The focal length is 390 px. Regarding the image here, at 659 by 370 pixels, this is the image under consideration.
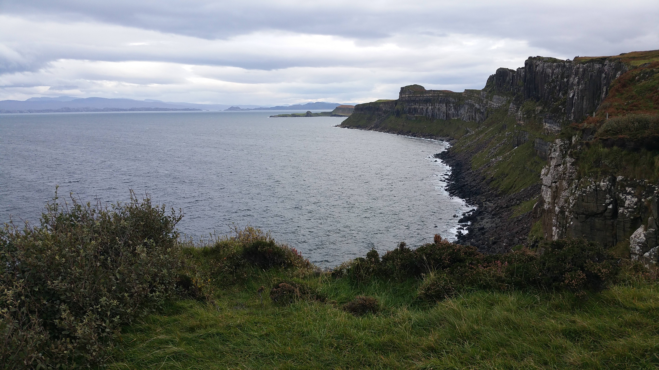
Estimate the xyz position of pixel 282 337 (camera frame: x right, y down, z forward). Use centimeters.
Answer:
(-100, 320, 812)

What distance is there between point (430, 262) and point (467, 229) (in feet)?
137

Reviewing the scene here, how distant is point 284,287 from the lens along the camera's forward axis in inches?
410

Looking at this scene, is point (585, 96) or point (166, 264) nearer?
point (166, 264)

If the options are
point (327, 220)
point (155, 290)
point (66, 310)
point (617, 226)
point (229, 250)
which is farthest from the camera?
point (327, 220)

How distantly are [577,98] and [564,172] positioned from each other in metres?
34.4

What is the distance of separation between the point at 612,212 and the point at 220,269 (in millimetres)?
28048

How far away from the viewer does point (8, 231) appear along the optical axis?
29.3 feet

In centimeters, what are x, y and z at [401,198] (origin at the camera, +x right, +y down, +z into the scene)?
(1246, 238, 6638)

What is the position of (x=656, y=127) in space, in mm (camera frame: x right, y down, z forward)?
(23562, -4189, 27844)

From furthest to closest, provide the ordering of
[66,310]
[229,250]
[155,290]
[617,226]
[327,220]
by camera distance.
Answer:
[327,220], [617,226], [229,250], [155,290], [66,310]

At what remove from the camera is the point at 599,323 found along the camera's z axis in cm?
754

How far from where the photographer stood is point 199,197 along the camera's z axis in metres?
65.4

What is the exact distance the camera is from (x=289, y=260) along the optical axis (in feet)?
45.3

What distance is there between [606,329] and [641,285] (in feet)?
8.86

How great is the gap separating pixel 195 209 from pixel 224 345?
2094 inches

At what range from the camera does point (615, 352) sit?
6648 millimetres

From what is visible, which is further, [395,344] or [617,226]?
[617,226]

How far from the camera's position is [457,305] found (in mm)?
8844

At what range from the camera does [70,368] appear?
22.5 ft

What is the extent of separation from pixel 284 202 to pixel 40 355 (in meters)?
56.5

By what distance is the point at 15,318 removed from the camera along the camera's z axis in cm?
734

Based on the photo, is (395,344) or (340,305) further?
(340,305)
